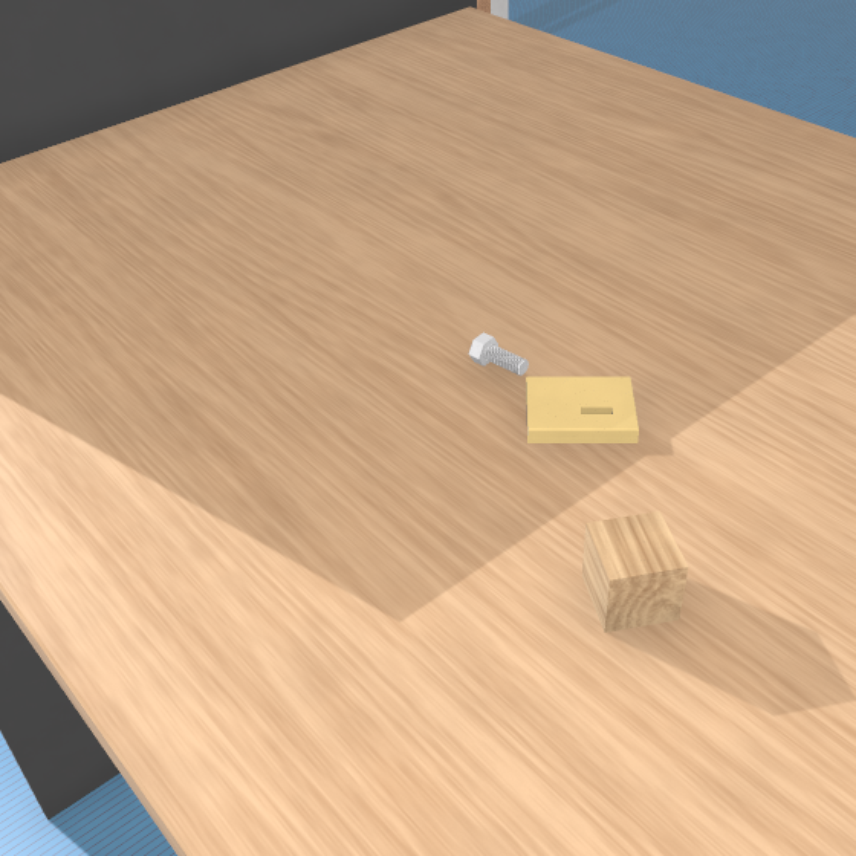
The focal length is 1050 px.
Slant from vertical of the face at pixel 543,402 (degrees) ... 90
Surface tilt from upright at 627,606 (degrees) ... 0
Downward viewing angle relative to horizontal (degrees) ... 40
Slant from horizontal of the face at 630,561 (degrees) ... 0
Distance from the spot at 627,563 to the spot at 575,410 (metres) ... 0.16
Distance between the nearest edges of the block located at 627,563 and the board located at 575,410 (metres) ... 0.10
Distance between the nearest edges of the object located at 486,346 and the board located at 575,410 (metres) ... 0.01
